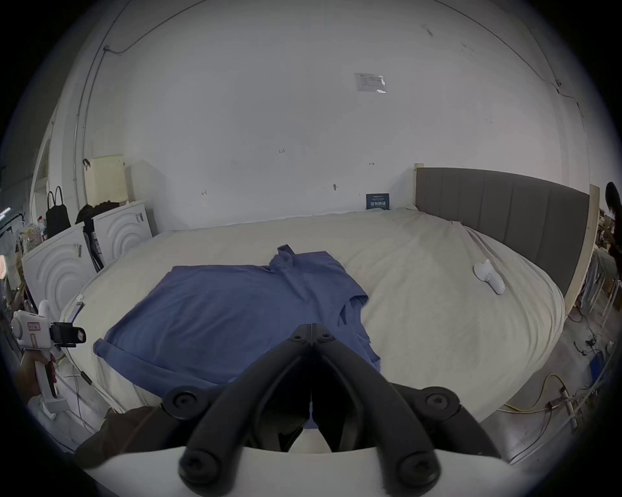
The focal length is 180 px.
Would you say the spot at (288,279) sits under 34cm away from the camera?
no
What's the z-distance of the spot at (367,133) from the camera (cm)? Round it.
Measured from the camera, the spot at (367,133) is 108cm away.
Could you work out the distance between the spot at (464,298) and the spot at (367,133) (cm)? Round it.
The segment joining the spot at (464,298) and the spot at (367,133) has a length of 119cm.
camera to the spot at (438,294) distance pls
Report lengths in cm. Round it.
In camera coordinates, the spot at (438,294) has a depth of 36cm.
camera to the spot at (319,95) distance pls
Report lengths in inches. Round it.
From where the picture was taken, the spot at (319,95) is about 38in away.
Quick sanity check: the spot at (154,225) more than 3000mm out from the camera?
no
